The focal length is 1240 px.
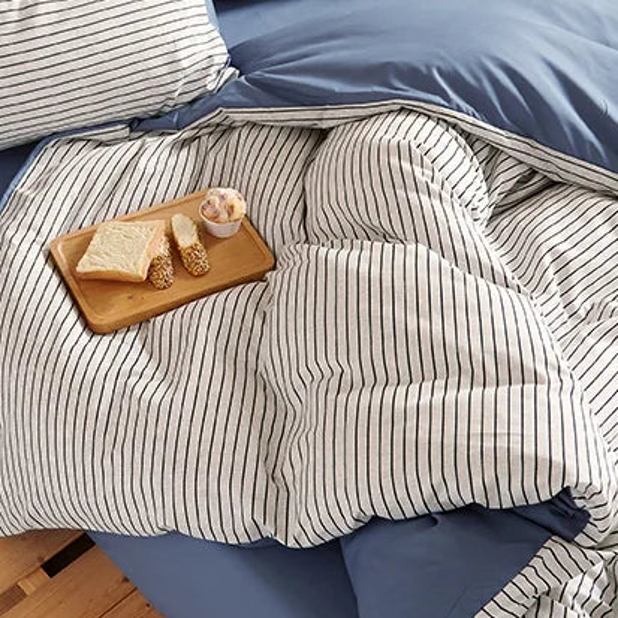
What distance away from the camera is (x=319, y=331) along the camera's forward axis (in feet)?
5.02

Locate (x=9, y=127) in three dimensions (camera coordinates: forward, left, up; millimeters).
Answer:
(1901, 460, 278)

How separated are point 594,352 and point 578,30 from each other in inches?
24.7

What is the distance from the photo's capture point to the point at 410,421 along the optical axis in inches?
55.8

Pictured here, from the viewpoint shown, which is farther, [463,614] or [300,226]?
[300,226]

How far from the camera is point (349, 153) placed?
175 centimetres

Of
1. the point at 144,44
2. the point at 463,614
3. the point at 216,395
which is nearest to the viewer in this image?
the point at 463,614

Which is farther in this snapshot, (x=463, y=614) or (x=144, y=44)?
(x=144, y=44)

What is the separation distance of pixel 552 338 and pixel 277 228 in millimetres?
449

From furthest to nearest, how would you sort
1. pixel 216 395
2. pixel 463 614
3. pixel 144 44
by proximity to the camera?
pixel 144 44 > pixel 216 395 > pixel 463 614

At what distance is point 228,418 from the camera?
1559 mm

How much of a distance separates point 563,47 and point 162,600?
1017 mm

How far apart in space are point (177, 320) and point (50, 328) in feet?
0.56

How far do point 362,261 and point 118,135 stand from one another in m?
0.59

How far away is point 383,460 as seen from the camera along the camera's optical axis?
141cm

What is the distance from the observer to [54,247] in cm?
176

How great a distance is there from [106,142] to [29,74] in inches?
6.7

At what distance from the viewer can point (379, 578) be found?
4.61 feet

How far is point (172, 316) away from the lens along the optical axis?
5.56 ft

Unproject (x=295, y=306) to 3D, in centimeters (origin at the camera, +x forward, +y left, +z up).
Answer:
(158, 2, 0)

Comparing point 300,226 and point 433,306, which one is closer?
point 433,306

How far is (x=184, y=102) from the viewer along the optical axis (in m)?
2.00

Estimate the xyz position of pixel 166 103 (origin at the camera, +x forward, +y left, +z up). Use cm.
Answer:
(199, 23, 33)
